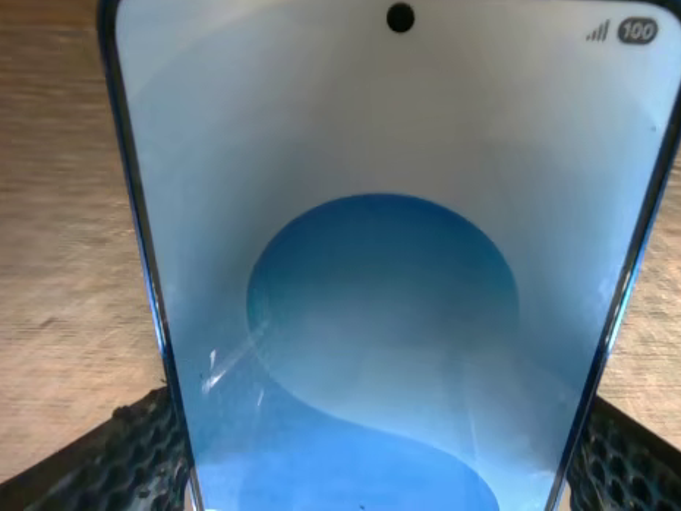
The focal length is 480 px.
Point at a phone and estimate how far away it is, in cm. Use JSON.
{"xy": [397, 142], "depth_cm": 6.5}
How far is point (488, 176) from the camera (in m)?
0.066
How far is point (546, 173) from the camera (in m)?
0.066
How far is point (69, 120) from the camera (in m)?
0.081
